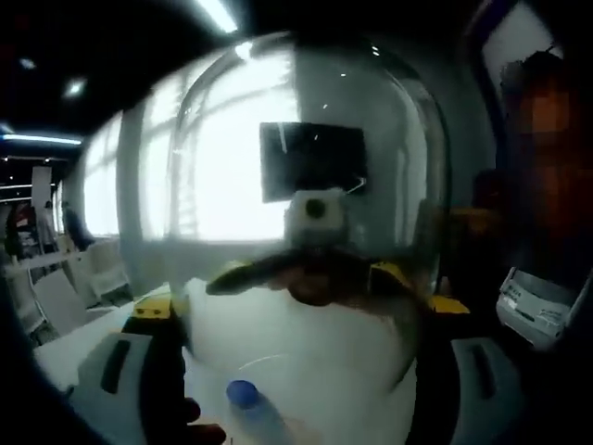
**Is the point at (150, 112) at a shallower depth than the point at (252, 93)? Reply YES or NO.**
NO

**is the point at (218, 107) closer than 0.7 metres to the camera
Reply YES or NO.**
NO

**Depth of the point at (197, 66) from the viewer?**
The point at (197, 66) sits about 1.41 metres away.

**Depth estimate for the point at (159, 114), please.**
1.51 metres.

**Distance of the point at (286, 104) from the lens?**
The camera is 1.25 metres from the point at (286, 104).

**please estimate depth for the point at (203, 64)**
Somewhere near 1.39 metres.

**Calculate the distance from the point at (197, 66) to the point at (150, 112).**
It comes to 0.77 metres.

